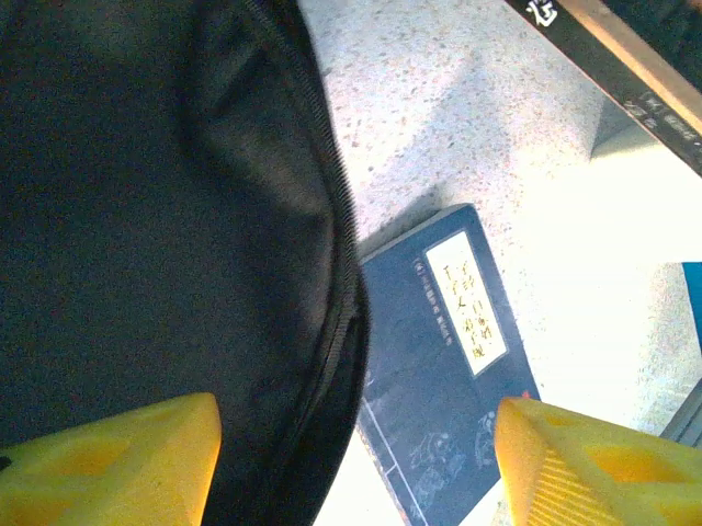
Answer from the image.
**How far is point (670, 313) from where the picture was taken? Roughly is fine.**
47 centimeters

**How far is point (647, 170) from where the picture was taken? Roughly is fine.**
36 centimeters

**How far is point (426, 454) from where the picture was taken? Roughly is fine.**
26 centimeters

